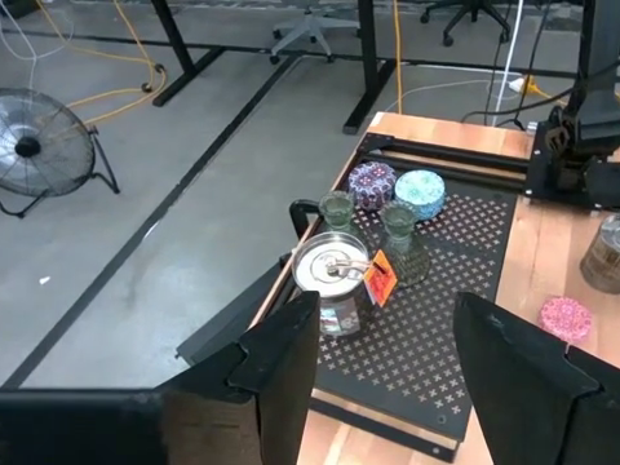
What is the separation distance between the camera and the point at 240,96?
272.4cm

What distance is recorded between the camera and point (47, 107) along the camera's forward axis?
6.910 feet

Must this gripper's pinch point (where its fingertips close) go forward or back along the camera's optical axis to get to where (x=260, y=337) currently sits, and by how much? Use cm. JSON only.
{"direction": "back", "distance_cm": 3.1}

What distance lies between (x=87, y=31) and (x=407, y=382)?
4417mm

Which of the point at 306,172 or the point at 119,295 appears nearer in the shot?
the point at 119,295

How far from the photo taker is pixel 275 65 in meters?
2.917

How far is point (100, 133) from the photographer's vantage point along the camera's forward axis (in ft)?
8.859

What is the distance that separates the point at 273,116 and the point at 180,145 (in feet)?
1.830

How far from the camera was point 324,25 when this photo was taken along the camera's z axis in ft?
9.756

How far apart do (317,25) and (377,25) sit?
46.4 cm

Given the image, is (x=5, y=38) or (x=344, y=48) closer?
(x=344, y=48)

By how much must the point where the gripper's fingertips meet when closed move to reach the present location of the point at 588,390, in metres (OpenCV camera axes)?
(0.020, 0.002, -0.053)

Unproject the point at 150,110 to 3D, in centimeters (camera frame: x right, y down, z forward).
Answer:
(-101.8, -78.5, 278.5)

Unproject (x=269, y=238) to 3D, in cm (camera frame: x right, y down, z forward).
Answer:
(-17.5, 2.6, 187.1)

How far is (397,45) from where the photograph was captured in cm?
266.3

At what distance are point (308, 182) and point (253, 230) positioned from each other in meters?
0.371

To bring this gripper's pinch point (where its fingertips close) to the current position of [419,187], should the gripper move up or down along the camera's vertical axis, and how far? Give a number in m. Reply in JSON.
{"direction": "up", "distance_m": 0.076}

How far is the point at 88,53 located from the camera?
11.535 ft

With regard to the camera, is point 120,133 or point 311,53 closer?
point 120,133

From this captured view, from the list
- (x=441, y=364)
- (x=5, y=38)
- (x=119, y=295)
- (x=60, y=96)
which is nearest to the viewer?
(x=441, y=364)

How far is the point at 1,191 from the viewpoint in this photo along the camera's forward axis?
8.086ft

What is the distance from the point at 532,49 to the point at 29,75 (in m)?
3.659

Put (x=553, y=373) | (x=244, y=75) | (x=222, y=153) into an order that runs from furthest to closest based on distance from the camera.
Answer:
(x=244, y=75) > (x=222, y=153) > (x=553, y=373)

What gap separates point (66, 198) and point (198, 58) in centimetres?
147.9

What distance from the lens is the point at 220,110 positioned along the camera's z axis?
2.657 m

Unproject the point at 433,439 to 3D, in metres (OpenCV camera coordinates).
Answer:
(0.143, 0.240, 0.469)

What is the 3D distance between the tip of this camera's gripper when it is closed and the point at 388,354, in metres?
0.341
